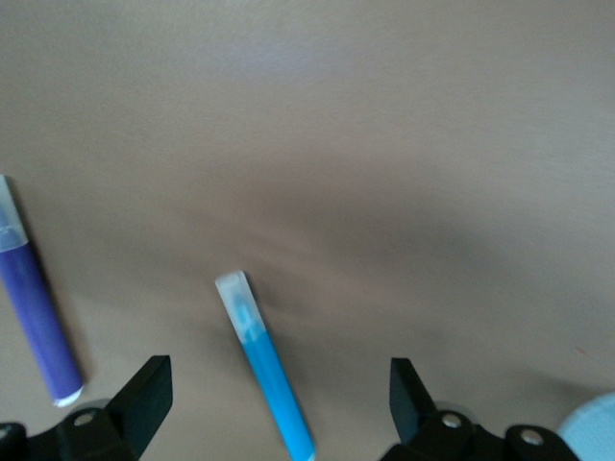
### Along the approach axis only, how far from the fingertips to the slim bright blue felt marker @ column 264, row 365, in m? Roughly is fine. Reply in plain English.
Projected onto the approach axis, the distance from the fingertips to the slim bright blue felt marker @ column 264, row 365 comes to 0.04m.

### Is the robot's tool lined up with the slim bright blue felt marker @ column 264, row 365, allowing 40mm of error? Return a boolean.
True

